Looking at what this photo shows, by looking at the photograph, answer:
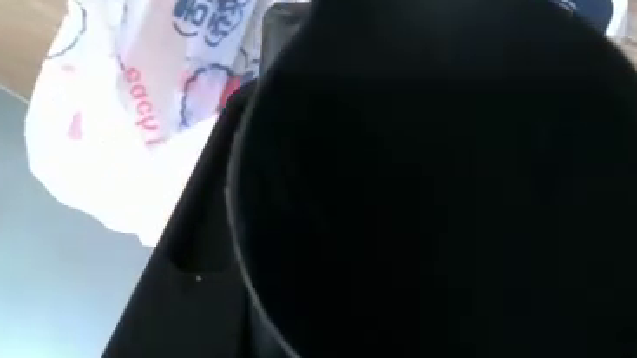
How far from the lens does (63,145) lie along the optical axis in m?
0.359

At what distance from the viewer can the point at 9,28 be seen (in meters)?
0.525

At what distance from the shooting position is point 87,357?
4.276 ft

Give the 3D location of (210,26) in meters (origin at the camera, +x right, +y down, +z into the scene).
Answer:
(-0.081, -0.112, 0.410)

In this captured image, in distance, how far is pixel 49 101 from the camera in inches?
14.24

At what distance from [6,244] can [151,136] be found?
124.8 cm

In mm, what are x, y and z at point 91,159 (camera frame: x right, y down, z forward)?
(-151, -13, 371)

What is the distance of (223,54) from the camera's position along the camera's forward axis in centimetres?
40.6

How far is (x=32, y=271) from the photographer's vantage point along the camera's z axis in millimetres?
1397

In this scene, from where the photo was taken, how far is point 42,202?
4.560ft

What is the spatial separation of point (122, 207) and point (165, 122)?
0.093 meters

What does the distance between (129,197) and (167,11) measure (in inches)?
5.95

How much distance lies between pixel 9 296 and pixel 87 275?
0.913 feet

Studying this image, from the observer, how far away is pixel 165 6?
1.330ft

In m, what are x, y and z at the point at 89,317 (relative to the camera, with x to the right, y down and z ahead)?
(-0.524, 0.312, 1.309)

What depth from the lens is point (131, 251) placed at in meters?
1.260
